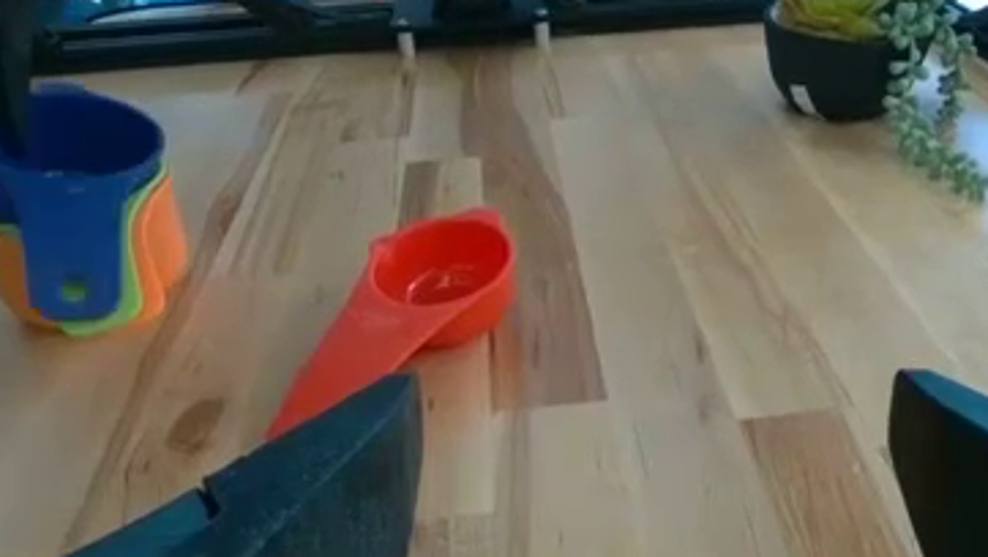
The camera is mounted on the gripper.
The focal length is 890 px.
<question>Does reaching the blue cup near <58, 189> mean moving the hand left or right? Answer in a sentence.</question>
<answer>With the gripper as reference, the blue cup near <58, 189> sits to the left.</answer>
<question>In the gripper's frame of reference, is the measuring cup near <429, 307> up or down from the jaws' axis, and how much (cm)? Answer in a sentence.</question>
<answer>For the arm to point straight at the measuring cup near <429, 307>, its up/down shift in the gripper frame is 8.2 centimeters down.</answer>
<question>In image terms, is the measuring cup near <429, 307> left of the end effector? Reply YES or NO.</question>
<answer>YES</answer>
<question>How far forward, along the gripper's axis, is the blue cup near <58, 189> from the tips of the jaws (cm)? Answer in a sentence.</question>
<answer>In the pointing direction, the distance still to close between the jaws and the blue cup near <58, 189> is 22.8 centimeters.</answer>
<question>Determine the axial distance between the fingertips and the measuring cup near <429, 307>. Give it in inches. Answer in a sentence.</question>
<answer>Along the tool axis, the measuring cup near <429, 307> sits beyond the tool tip by 8.5 inches.</answer>
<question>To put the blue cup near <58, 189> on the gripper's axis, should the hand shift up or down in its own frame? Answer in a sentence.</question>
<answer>In gripper coordinates, the vertical direction toward the blue cup near <58, 189> is down.</answer>
